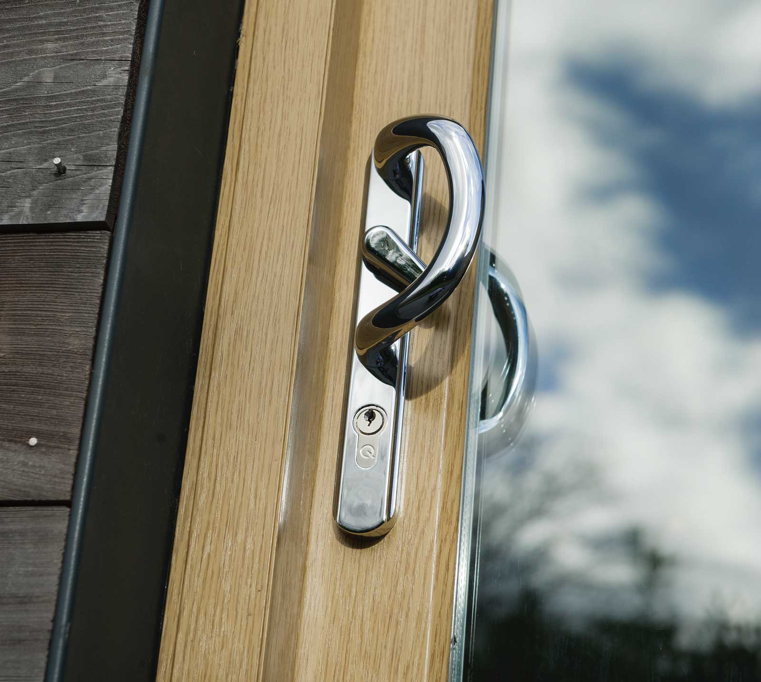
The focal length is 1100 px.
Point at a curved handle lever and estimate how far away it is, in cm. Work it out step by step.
Pixel: (400, 307)
Endpoints: (355, 533), (437, 119)
Size in the image = sqrt((437 - 355)^2 + (533 - 119)^2) = 422 px
Real size ≈ 21.5 cm
Distance = focal length * real size / size in the image = 1100 * 21.5 / 422 = 56.0 cm
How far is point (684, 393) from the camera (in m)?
0.573
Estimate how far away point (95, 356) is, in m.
0.508
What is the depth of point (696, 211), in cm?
59.8
